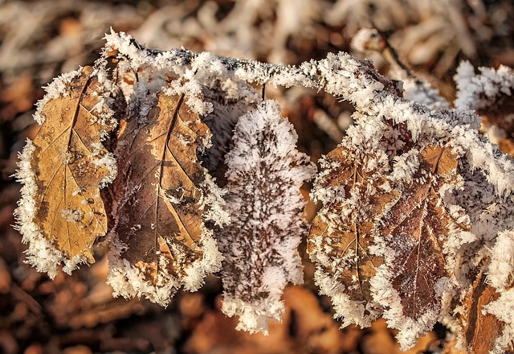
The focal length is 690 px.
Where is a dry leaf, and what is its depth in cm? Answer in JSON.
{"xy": [161, 205], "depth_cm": 26.1}
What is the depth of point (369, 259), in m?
0.267
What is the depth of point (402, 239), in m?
0.264
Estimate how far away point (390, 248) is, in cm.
26.2
